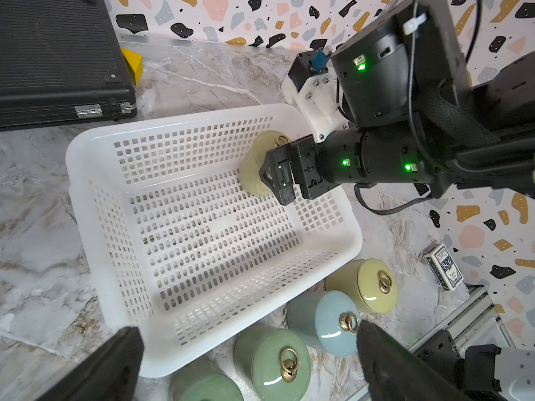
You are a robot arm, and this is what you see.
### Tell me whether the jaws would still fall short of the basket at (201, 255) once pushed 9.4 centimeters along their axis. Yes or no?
Yes

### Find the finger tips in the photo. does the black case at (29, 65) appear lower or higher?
In the photo, the black case at (29, 65) appears higher than the finger tips.

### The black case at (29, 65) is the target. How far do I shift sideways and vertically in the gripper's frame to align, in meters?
You'd move 0.296 meters left and 0.111 meters up.

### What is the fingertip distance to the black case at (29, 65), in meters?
0.428 meters.

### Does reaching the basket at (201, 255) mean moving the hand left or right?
Easy: left.

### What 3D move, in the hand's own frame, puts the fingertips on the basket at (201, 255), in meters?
You'd move 0.078 meters left, 0.138 meters down and 0.225 meters forward.

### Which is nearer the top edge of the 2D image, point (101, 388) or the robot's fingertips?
The robot's fingertips are closer to the top edge than point (101, 388).

